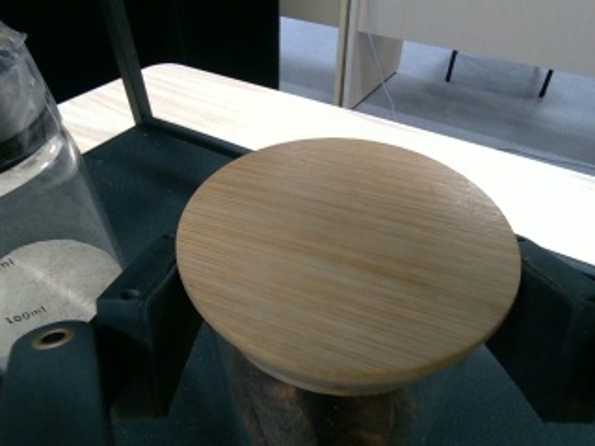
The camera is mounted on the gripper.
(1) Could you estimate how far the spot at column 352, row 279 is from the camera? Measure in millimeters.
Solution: 61 millimeters.
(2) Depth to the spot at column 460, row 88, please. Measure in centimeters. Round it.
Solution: 189 centimeters.
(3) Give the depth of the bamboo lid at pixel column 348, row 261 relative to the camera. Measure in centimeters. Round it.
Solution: 6 centimeters.
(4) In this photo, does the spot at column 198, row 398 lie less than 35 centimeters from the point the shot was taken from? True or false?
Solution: True.
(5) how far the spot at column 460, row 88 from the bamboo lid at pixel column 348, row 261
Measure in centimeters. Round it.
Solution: 208 centimeters.
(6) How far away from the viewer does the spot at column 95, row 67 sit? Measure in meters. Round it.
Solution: 1.01 meters.
